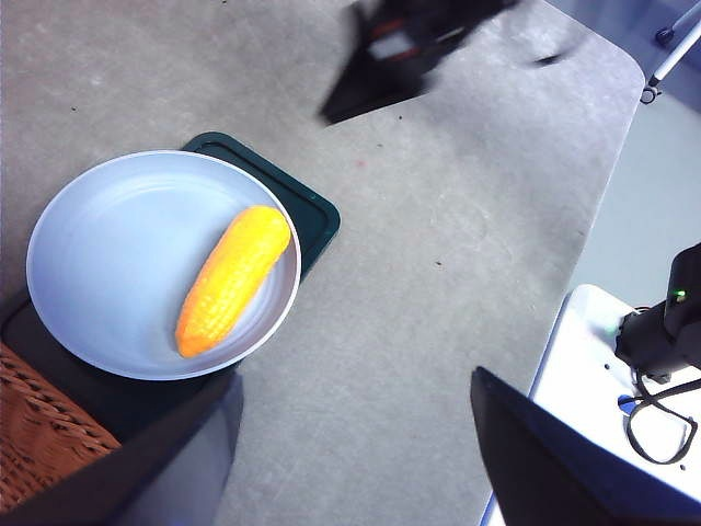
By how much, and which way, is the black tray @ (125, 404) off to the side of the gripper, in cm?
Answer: From here, 17.1 cm left.
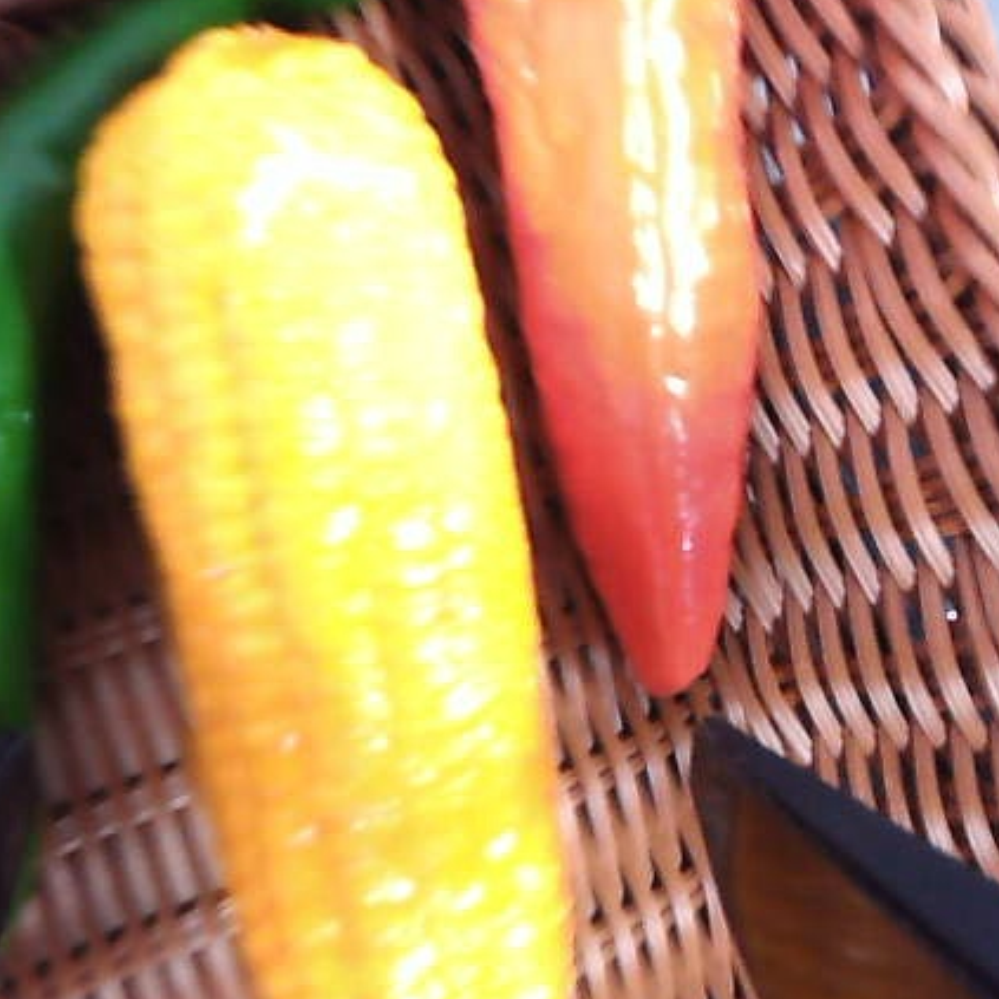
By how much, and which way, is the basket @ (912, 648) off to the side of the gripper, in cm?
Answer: From here, 7.2 cm right.
